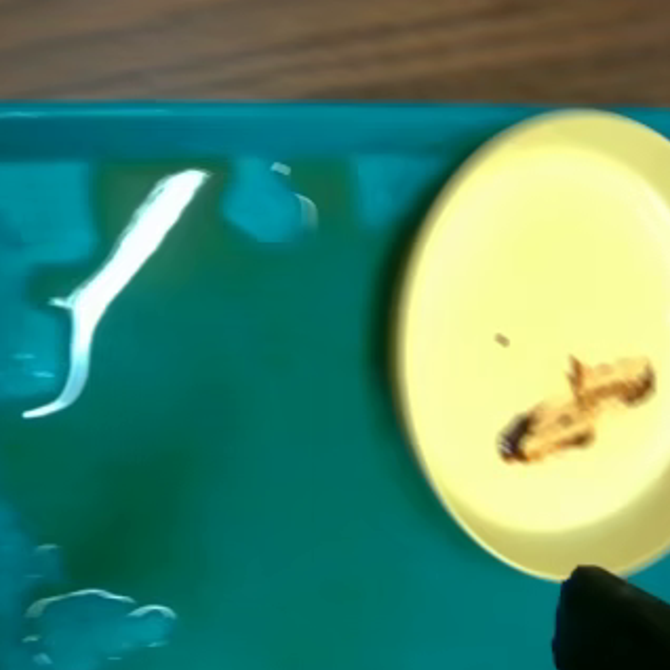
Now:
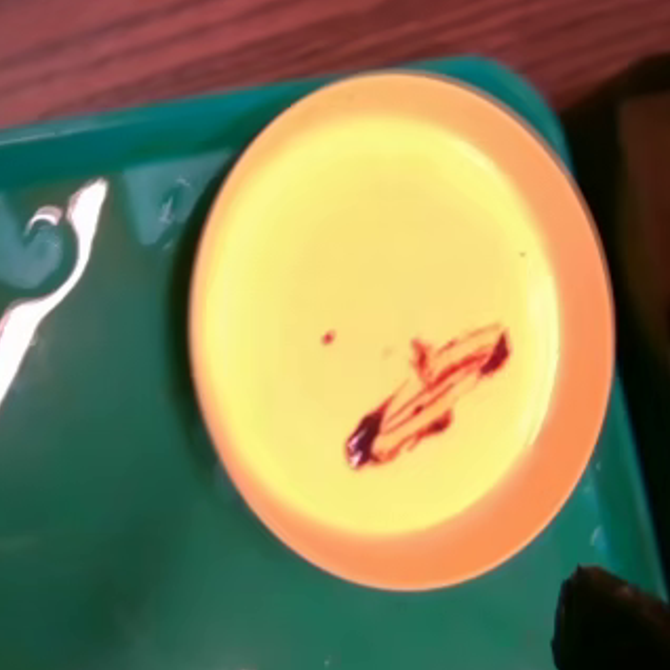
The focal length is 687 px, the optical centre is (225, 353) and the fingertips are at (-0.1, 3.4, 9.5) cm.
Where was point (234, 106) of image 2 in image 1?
[462, 119]
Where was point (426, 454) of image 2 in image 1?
[568, 463]
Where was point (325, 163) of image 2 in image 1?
[526, 183]
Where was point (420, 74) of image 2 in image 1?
[628, 120]
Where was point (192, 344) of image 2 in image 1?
[396, 320]
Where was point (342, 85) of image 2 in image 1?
[554, 116]
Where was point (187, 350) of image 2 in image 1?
[389, 325]
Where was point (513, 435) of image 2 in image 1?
[646, 463]
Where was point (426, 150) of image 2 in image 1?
[612, 188]
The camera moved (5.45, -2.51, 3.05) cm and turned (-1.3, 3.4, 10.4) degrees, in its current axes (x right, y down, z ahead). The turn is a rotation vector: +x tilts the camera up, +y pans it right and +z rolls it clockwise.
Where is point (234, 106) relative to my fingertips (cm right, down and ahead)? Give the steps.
Match in image 1: (462, 119)
Lens distortion: small
Without the rotation = (462, 119) rotated by (1.3, -3.4, -10.4) degrees = (373, 70)
Shift in x = 373 - 234 = 139 px
Pixels from centre = 373 - 225 = 148 px
Depth = (focal length × move right - pixels from centre × move ahead) / shift = (687 × 5.45 - 148 × 3.05) / 139 = (3744.15 - 451.4) / 139 = 3292.75 / 139 = 23.7 cm
Right of the camera = (x - centre x) × depth / focal length = (234 - 225) × 23.7 / 687 = 0.3 cm
Down from the camera = (y - centre y) × depth / focal length = (106 - 353) × 23.7 / 687 = -8.5 cm
Offset = (right, down, depth) - fingertips = (0.3, -8.5, 23.7) - (-0.1, 3.4, 9.5) = (0.4, -11.9, 14.2) cm
If I closed now, would that point be between the fingertips? no
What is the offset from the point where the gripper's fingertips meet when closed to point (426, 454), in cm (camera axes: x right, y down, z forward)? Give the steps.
Match in image 1: (568, 463)
Lens distortion: small
Without the rotation = (568, 463) rotated by (1.3, -3.4, -10.4) degrees = (530, 386)
Shift in x = 530 - 426 = 104 px
Pixels from centre = 530 - 225 = 305 px
Depth = (focal length × move right - pixels from centre × move ahead) / shift = (687 × 5.45 - 305 × 3.05) / 104 = (3744.15 - 930.25) / 104 = 2813.9 / 104 = 27.1 cm
Right of the camera = (x - centre x) × depth / focal length = (426 - 225) × 27.1 / 687 = 7.9 cm
Down from the camera = (y - centre y) × depth / focal length = (454 - 353) × 27.1 / 687 = 4.0 cm
Offset = (right, down, depth) - fingertips = (7.9, 4.0, 27.1) - (-0.1, 3.4, 9.5) = (8.0, 0.6, 17.6) cm
If I closed now, would that point be between the fingertips? no
